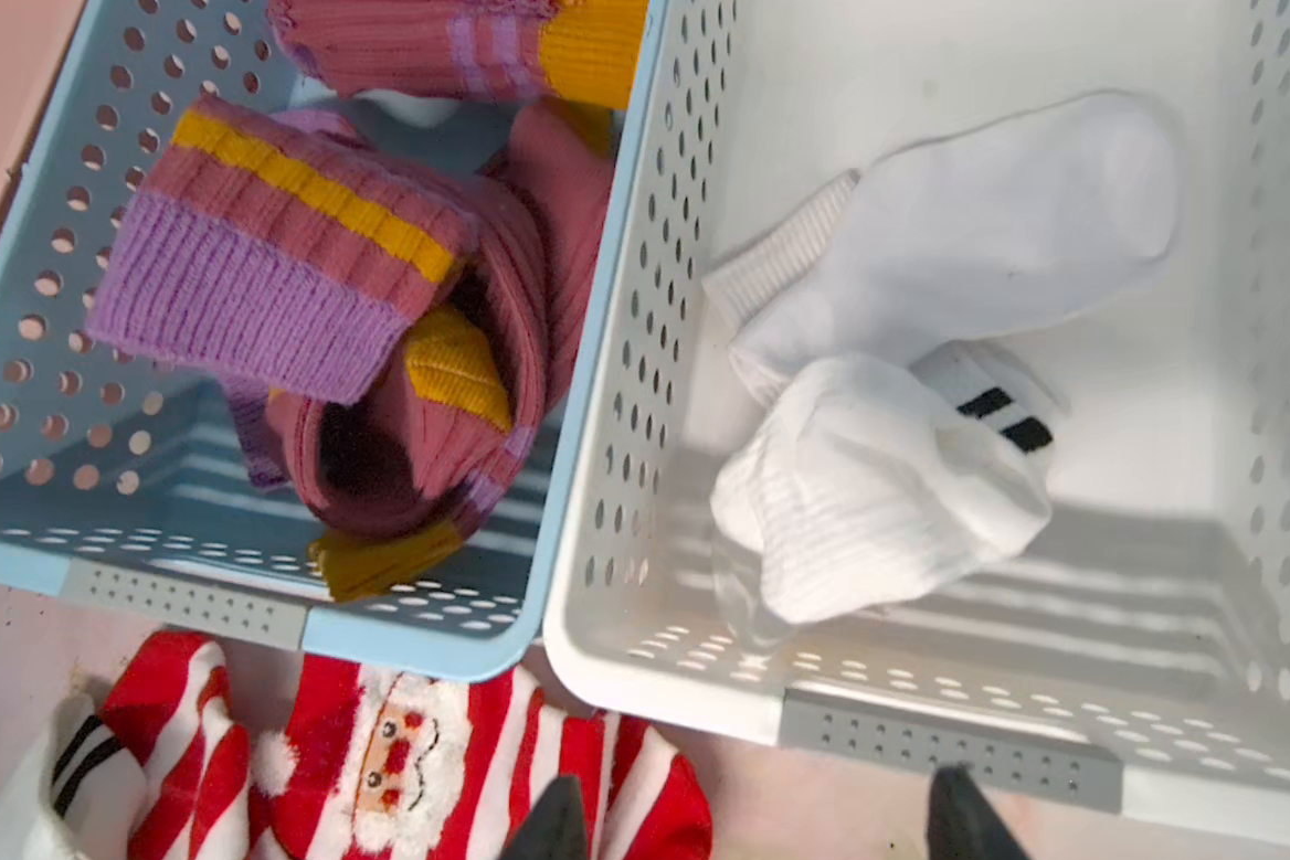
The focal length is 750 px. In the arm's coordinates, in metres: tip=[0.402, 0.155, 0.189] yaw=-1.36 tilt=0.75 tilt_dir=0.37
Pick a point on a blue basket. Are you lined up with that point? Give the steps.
Blue basket: at (83, 494)
Spot straight below the gripper: (795, 706)
Gap right in the image ~ -0.266 m
Gap up in the image ~ 0.056 m
Image right, in the arm's axes = (cos(yaw), sin(yaw)) = (cos(-1.36), sin(-1.36)) = (0.209, -0.978)
Image up, in the arm's axes = (-sin(yaw), cos(yaw)) = (0.978, 0.209)
Move = gap right * image right + gap up * image up = -0.266 * (0.209, -0.978) + 0.056 * (0.978, 0.209) = (-0.001, 0.272) m
Target = tip + move = (0.402, 0.155) + (-0.001, 0.272) = (0.401, 0.427) m
Length of the move = sqrt((-0.001)**2 + 0.272**2) = 0.272 m
Lined up (within 0.02 m)? 0.272 >= 0.02, so no
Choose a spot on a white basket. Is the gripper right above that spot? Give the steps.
White basket: at (1187, 668)
Spot straight below the gripper: (795, 706)
Gap right in the image ~ 0.125 m
Gap up in the image ~ 0.005 m
Image right, in the arm's axes = (cos(yaw), sin(yaw)) = (cos(-1.36), sin(-1.36)) = (0.209, -0.978)
Image up, in the arm's axes = (-sin(yaw), cos(yaw)) = (0.978, 0.209)
Move = gap right * image right + gap up * image up = 0.125 * (0.209, -0.978) + 0.005 * (0.978, 0.209) = (0.031, -0.121) m
Target = tip + move = (0.402, 0.155) + (0.031, -0.121) = (0.433, 0.034) m
Length of the move = sqrt(0.031**2 + (-0.121)**2) = 0.125 m
Lined up (within 0.02 m)? 0.125 >= 0.02, so no
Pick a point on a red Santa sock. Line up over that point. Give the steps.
Red Santa sock: at (408, 770)
Spot straight below the gripper: (795, 706)
Gap right in the image ~ -0.147 m
Gap up in the image ~ -0.033 m
Image right, in the arm's axes = (cos(yaw), sin(yaw)) = (cos(-1.36), sin(-1.36)) = (0.209, -0.978)
Image up, in the arm's axes = (-sin(yaw), cos(yaw)) = (0.978, 0.209)
Move = gap right * image right + gap up * image up = -0.147 * (0.209, -0.978) + (-0.033) * (0.978, 0.209) = (-0.063, 0.137) m
Target = tip + move = (0.402, 0.155) + (-0.063, 0.137) = (0.339, 0.292) m
Length of the move = sqrt((-0.063)**2 + 0.137**2) = 0.151 m
Lined up before the move (within 0.02 m)? 0.151 >= 0.02, so no
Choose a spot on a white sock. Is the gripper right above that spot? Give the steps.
White sock: at (1011, 222)
Spot straight below the gripper: (795, 706)
Gap right in the image ~ 0.078 m
Gap up in the image ~ 0.153 m
Image right, in the arm's axes = (cos(yaw), sin(yaw)) = (cos(-1.36), sin(-1.36)) = (0.209, -0.978)
Image up, in the arm's axes = (-sin(yaw), cos(yaw)) = (0.978, 0.209)
Move = gap right * image right + gap up * image up = 0.078 * (0.209, -0.978) + 0.153 * (0.978, 0.209) = (0.166, -0.044) m
Target = tip + move = (0.402, 0.155) + (0.166, -0.044) = (0.568, 0.111) m
Length of the move = sqrt(0.166**2 + (-0.044)**2) = 0.172 m
Lined up (within 0.02 m)? 0.172 >= 0.02, so no
